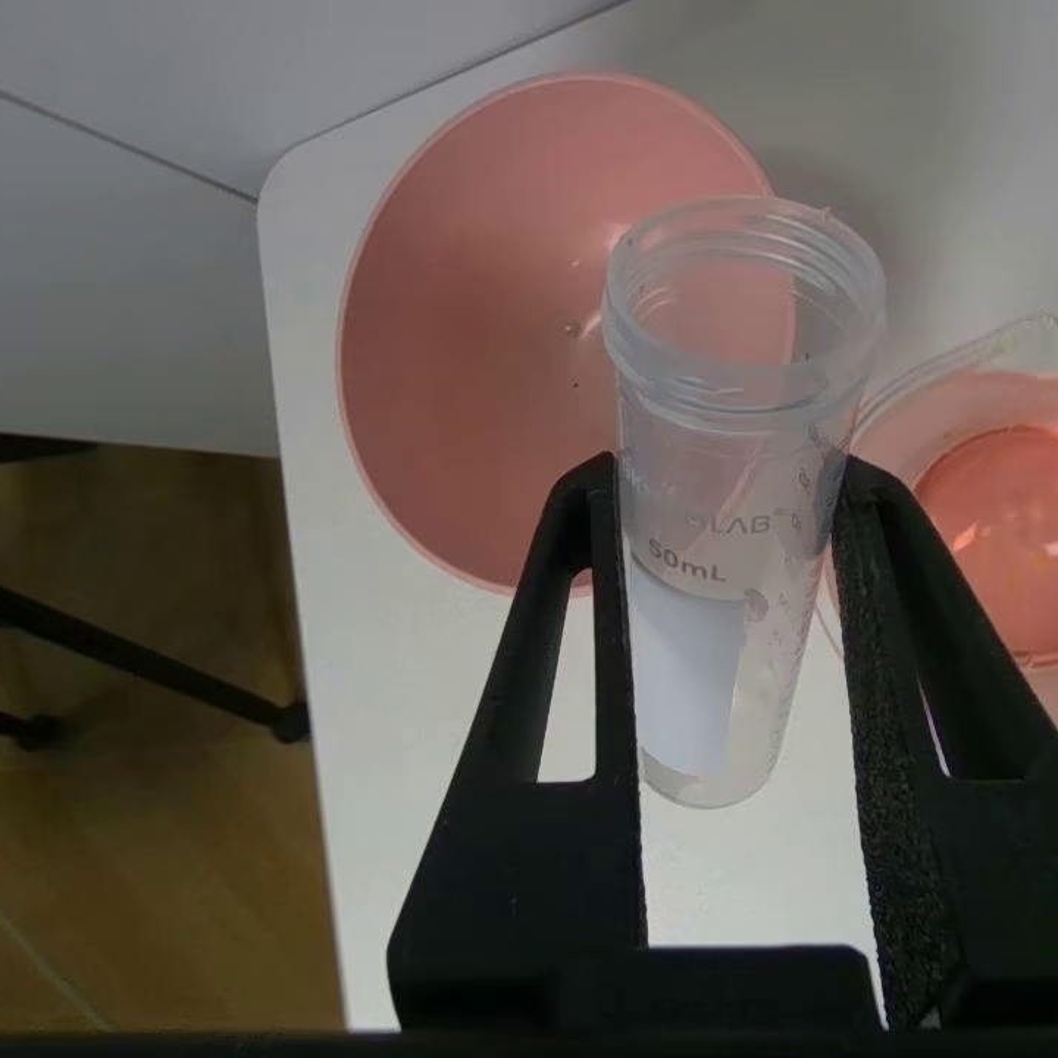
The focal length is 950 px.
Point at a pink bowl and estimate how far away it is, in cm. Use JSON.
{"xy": [579, 152], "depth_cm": 29.3}
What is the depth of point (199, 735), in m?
1.471
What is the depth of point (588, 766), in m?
0.344
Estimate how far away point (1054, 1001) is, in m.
0.064
